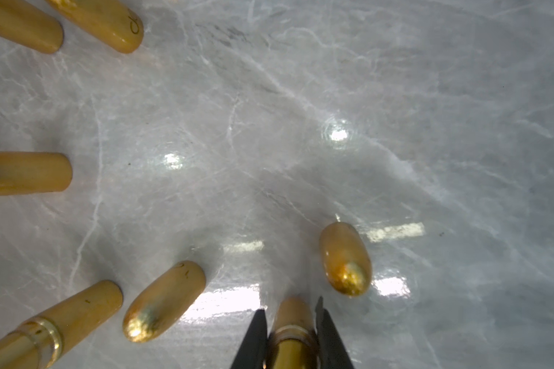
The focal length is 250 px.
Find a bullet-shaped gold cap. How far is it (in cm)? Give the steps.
Position in the image: (172, 293)
Opposite edges: (147, 286), (179, 318)
Size in pixels = sqrt((179 - 147)**2 + (318 - 286)**2) = 45 px
Actual size ~ 1.8 cm
Depth = focal length * actual size / size in pixels = 250 * 1.8 / 45 = 10.0 cm
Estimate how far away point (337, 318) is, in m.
0.120
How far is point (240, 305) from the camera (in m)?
0.125
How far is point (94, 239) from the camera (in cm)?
13.1
